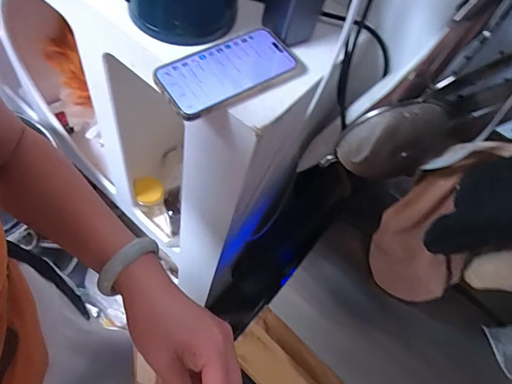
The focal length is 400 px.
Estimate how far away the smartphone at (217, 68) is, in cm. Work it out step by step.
Edge pixels: (167, 97), (281, 43)
True size across the line of sight: about 14.6 cm
Apparent size = sqrt((281 - 167)^2 + (97 - 43)^2) = 126 px
Distance = focal length * true size / apparent size = 400 * 14.6 / 126 = 46.3 cm
